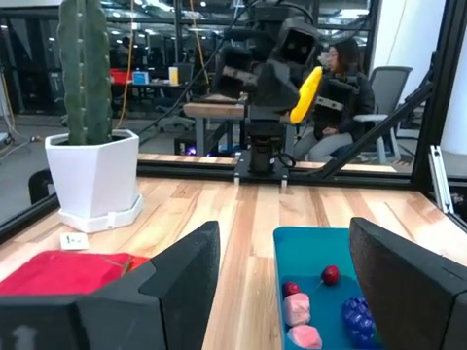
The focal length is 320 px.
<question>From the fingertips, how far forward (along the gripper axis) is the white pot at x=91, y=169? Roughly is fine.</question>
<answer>34 centimeters</answer>
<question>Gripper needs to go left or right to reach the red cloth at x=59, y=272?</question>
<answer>left</answer>
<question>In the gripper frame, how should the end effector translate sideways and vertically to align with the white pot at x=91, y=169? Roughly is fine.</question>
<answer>left by 25 centimeters, down by 9 centimeters</answer>
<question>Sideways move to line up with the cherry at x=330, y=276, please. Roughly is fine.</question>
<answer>right by 8 centimeters</answer>
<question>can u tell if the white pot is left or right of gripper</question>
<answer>left</answer>
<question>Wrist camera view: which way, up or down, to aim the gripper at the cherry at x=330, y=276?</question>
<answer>down</answer>
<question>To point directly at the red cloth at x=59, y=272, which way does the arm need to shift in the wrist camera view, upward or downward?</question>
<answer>down</answer>
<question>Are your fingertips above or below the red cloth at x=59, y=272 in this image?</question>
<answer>above</answer>
